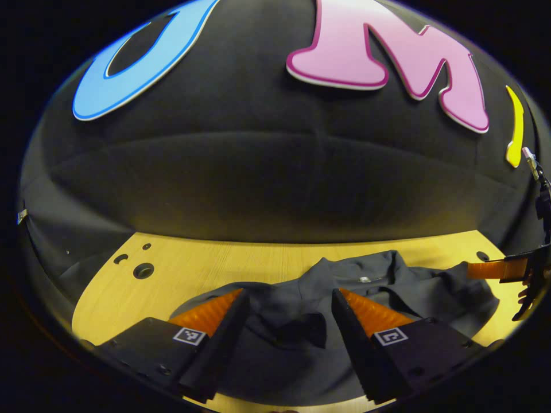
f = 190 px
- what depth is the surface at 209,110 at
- 18.5 centimeters, roughly.
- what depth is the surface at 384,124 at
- 17.9 centimeters, roughly.
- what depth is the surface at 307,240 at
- 34.9 centimeters, roughly.
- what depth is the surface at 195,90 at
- 16.6 centimeters, roughly.
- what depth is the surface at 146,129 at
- 19.5 centimeters, roughly.
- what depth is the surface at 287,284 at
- 27.9 centimeters, roughly.
